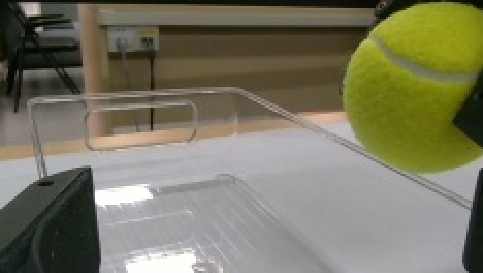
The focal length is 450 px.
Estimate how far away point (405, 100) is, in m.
0.157
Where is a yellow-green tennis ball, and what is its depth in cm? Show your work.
Location: (420, 61)
Edge pixels: (405, 168), (432, 3)
Span in pixels = √((432 - 405)² + (168 - 3)²) = 167 px
Physical span ≈ 6.1 cm
Distance from the camera = focal length · physical span / span in pixels = 450 · 6.1 / 167 = 16.4 cm
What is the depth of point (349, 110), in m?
0.178
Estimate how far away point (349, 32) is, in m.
1.567
